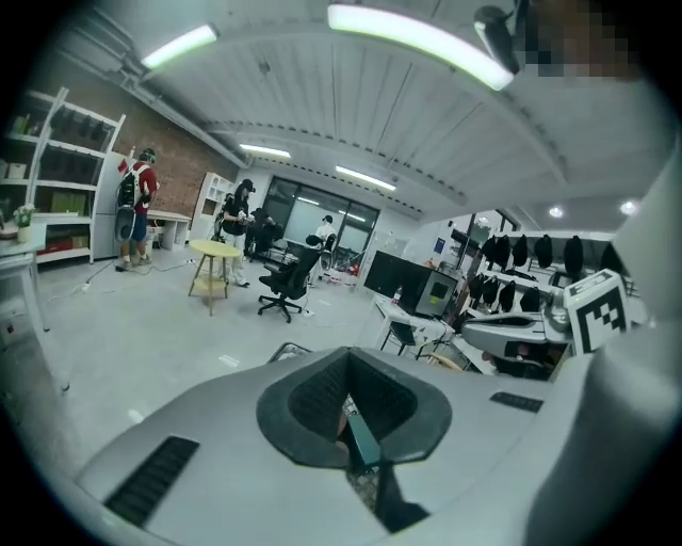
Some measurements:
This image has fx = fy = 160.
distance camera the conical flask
I can't spot any conical flask.

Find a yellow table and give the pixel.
(214, 252)

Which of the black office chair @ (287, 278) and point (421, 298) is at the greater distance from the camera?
The black office chair @ (287, 278) is further.

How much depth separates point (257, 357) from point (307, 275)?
0.75 meters, approximately.

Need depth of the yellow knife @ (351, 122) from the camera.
The camera can't see the yellow knife from here.

